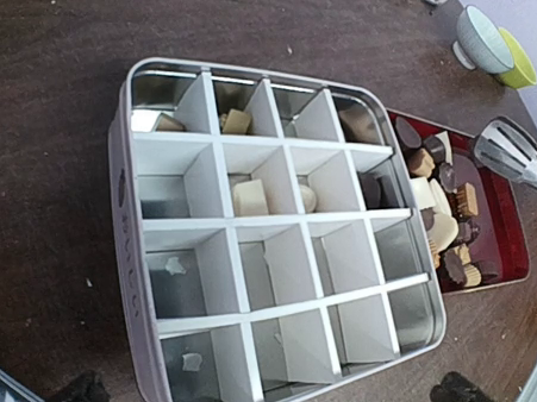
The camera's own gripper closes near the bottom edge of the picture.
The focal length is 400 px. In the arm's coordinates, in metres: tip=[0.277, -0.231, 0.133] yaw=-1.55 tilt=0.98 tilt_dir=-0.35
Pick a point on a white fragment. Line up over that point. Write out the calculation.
White fragment: at (192, 359)
Where the gripper would land: (161, 383)
Gap right in the picture ≈ 0.015 m
Gap up in the picture ≈ 0.015 m
Picture right, in the arm's axes = (cos(yaw), sin(yaw)) = (cos(-1.55), sin(-1.55)) = (0.021, -1.000)
Picture up, in the arm's axes = (-sin(yaw), cos(yaw)) = (1.000, 0.021)
Move = gap right · picture right + gap up · picture up = 0.015 · (0.021, -1.000) + 0.015 · (1.000, 0.021) = (0.015, -0.015) m
Goal = tip + move = (0.277, -0.231) + (0.015, -0.015) = (0.292, -0.246) m
Distance to move = √(0.015² + (-0.015)²) = 0.021 m
Lined up before the move (within 0.02 m)? 0.021 ≥ 0.02, so no
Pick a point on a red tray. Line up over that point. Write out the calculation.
Red tray: at (501, 245)
Where the gripper would land: (161, 383)
Gap right in the picture ≈ 0.364 m
Gap up in the picture ≈ 0.131 m
Picture right, in the arm's axes = (cos(yaw), sin(yaw)) = (cos(-1.55), sin(-1.55)) = (0.021, -1.000)
Picture up, in the arm's axes = (-sin(yaw), cos(yaw)) = (1.000, 0.021)
Move = gap right · picture right + gap up · picture up = 0.364 · (0.021, -1.000) + 0.131 · (1.000, 0.021) = (0.139, -0.361) m
Goal = tip + move = (0.277, -0.231) + (0.139, -0.361) = (0.416, -0.592) m
Distance to move = √(0.139² + (-0.361)²) = 0.387 m
Lined up before the move (within 0.02 m)? 0.387 ≥ 0.02, so no
